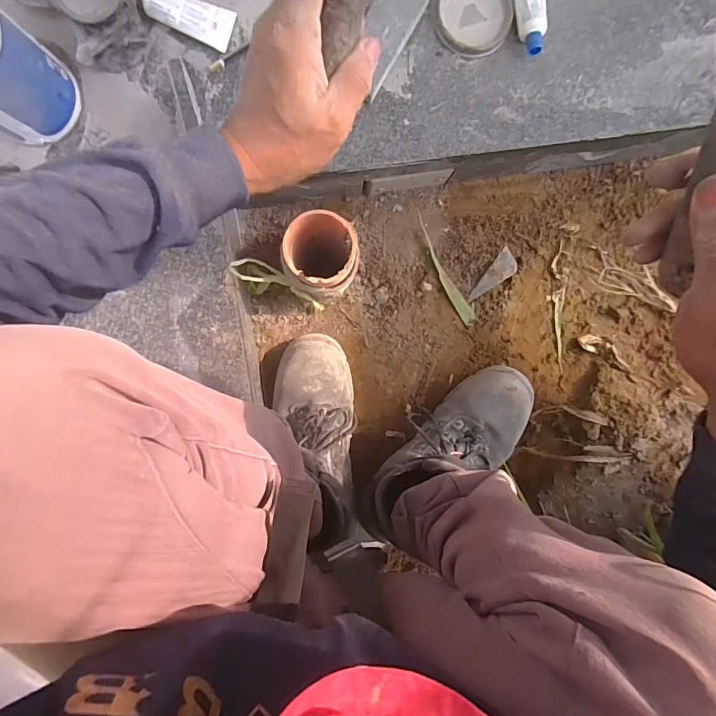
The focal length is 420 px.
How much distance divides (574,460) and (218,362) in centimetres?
48.0

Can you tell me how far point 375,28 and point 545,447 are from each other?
22.14 inches

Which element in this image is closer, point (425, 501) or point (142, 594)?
point (142, 594)

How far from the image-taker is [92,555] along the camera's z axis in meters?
0.21

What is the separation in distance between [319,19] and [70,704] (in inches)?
13.22

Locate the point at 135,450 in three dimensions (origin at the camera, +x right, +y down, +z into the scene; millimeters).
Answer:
(-112, 46, 214)

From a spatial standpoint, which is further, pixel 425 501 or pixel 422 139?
pixel 422 139

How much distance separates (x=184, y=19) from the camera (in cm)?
44.9

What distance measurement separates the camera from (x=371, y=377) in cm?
61.1

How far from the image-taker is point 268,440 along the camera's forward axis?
0.42m

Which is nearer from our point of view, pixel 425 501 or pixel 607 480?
pixel 425 501

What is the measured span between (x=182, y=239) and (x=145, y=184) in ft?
0.12

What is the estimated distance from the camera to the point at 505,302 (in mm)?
616

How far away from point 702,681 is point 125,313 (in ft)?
1.82

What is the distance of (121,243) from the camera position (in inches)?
9.28

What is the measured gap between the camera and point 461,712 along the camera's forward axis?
0.18 metres

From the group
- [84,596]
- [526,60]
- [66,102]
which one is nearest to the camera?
[84,596]

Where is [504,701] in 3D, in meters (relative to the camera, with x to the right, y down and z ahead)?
(0.076, 0.178, 0.223)

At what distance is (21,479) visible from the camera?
0.18 meters

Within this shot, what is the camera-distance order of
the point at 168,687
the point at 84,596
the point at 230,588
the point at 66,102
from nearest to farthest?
the point at 168,687 < the point at 84,596 < the point at 230,588 < the point at 66,102

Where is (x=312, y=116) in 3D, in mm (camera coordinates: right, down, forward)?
(-27, -145, 244)

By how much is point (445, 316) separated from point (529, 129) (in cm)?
25.6

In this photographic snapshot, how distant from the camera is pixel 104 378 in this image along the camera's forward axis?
0.21 metres
